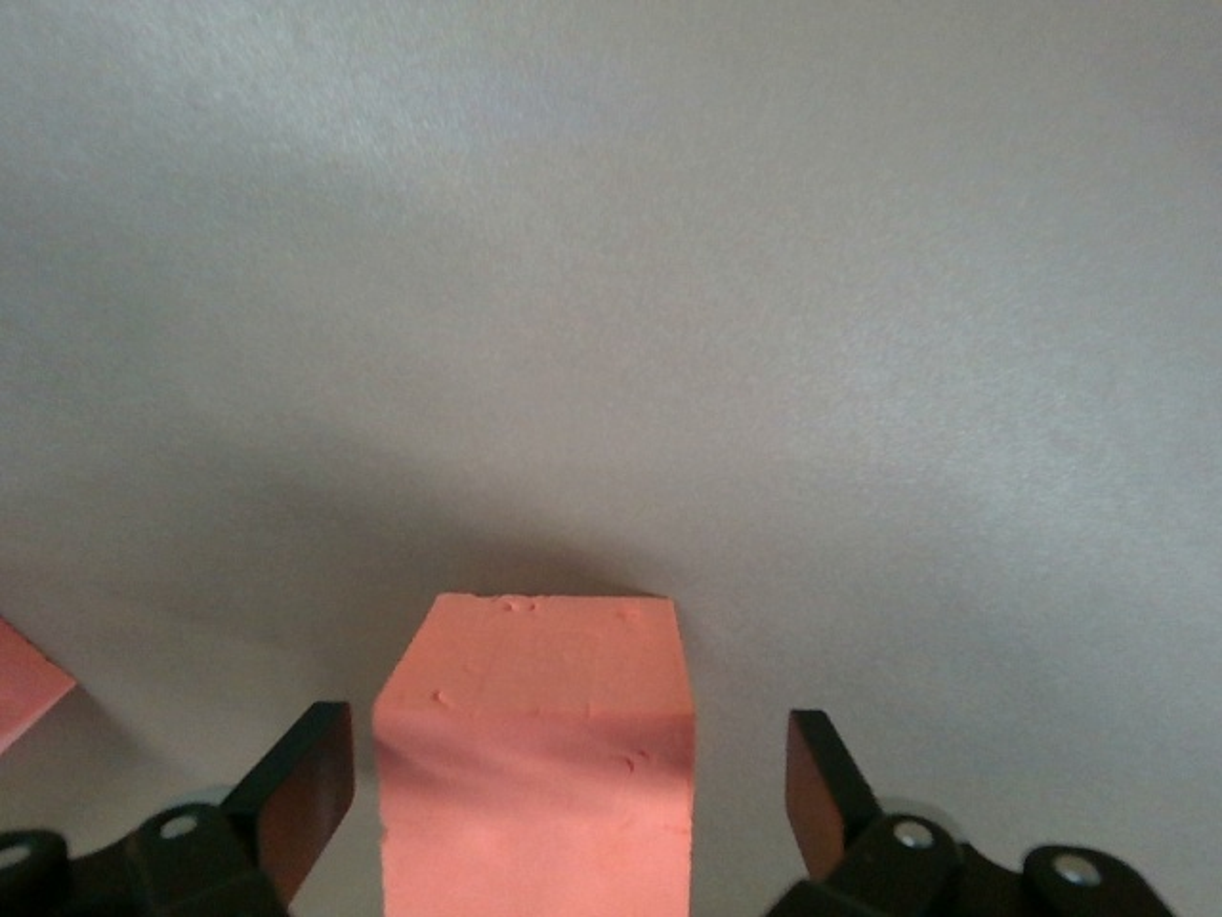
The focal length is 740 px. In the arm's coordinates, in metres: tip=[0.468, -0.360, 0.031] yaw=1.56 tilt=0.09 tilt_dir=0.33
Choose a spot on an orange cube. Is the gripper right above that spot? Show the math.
Orange cube: at (535, 755)
Spot straight below the gripper: (570, 746)
Error right in the picture ≈ -0.005 m
Error up in the picture ≈ 0.012 m
Picture right, in the arm's axes = (cos(yaw), sin(yaw)) = (cos(1.56), sin(1.56)) = (0.011, 1.000)
Picture up, in the arm's axes = (-sin(yaw), cos(yaw)) = (-1.000, 0.011)
Move = error right * picture right + error up * picture up = -0.005 * (0.011, 1.000) + 0.012 * (-1.000, 0.011) = (-0.012, -0.005) m
Target = tip + move = (0.468, -0.360) + (-0.012, -0.005) = (0.456, -0.365) m
Distance to move = sqrt((-0.012)^2 + (-0.005)^2) = 0.013 m
Lined up (within 0.02 m)? 0.013 < 0.02, so yes
